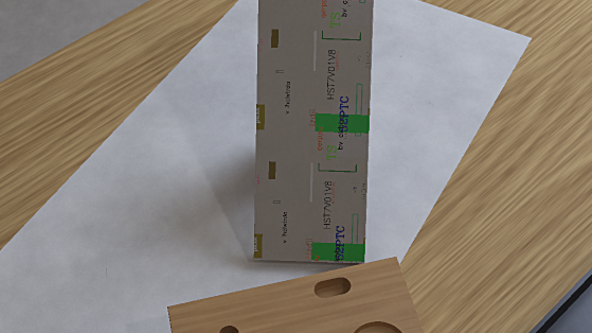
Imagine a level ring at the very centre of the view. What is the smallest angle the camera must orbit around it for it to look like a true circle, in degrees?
41
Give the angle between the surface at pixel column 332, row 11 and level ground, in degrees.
50
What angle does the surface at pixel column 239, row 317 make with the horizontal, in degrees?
0
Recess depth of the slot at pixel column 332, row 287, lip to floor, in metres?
0.01
